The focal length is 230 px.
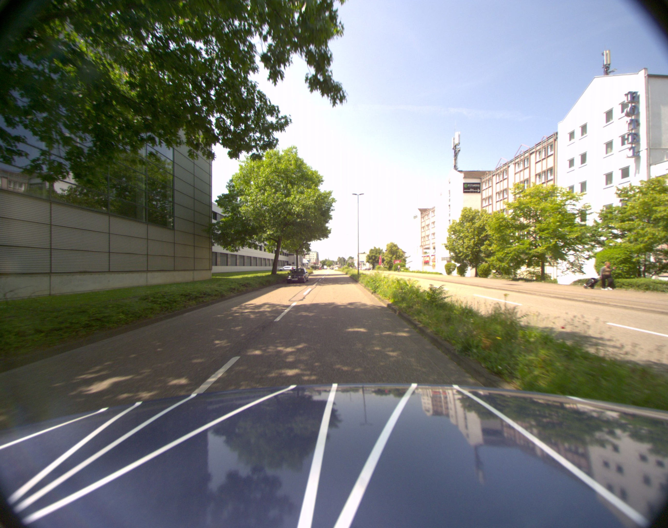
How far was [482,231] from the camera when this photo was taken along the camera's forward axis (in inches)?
1048

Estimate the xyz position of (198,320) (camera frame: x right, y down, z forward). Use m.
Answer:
(-4.47, 1.75, 7.68)

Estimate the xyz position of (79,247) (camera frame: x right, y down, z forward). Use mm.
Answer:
(-13054, -1000, 11982)

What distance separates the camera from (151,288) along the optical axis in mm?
15279

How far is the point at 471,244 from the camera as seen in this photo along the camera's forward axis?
26122 mm

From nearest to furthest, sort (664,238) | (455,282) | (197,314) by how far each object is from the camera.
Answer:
(197,314)
(664,238)
(455,282)

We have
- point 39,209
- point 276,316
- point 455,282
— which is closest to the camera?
point 276,316

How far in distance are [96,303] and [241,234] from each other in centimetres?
1373

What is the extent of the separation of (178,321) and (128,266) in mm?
10862

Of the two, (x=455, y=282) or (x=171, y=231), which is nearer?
(x=171, y=231)

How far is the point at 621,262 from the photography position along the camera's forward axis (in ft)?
44.1

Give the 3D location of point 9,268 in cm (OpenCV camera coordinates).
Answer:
(-1300, 7, 935)

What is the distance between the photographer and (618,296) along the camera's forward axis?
1142 cm

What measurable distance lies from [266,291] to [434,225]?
55915 millimetres

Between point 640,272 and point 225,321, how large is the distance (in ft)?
79.3

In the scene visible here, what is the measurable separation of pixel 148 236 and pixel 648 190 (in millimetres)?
29346

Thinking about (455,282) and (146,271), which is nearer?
(146,271)

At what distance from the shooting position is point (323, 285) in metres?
18.9

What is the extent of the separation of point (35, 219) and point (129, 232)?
185 inches

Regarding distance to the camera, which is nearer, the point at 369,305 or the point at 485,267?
the point at 369,305

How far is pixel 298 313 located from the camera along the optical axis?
8.27 metres

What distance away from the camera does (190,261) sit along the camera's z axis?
69.2 feet

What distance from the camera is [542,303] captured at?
10.3 metres
